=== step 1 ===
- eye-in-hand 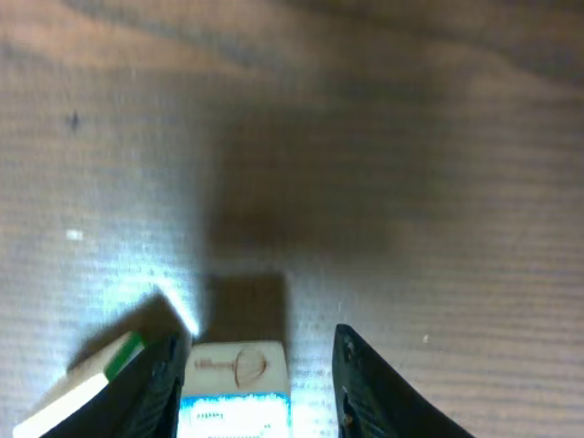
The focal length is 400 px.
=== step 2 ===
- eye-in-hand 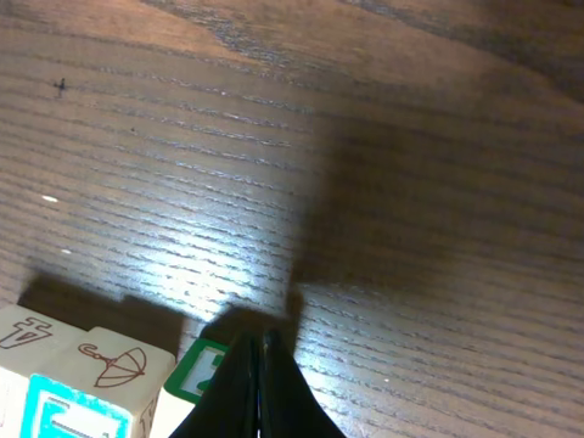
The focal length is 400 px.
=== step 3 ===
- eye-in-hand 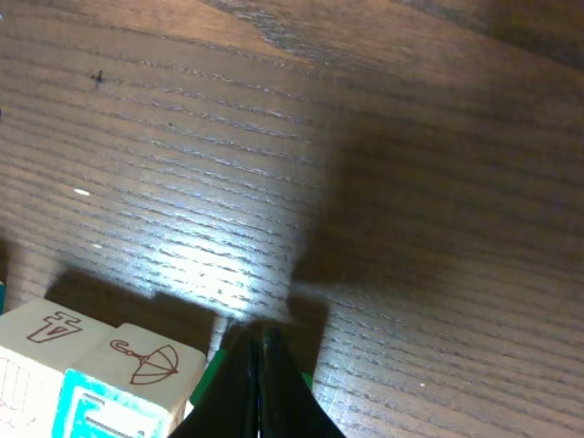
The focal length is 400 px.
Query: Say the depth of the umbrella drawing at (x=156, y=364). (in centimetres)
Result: 10.8 centimeters
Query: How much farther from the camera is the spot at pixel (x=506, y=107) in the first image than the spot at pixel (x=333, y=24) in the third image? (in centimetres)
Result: 2.2 centimeters
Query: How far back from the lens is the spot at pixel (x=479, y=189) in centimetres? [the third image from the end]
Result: 12.9 centimeters
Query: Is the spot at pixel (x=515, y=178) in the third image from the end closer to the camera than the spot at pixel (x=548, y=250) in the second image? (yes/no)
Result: no
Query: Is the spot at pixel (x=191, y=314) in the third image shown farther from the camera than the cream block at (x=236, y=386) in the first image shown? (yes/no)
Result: yes
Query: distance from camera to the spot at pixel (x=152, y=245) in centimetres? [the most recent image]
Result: 11.9 centimeters
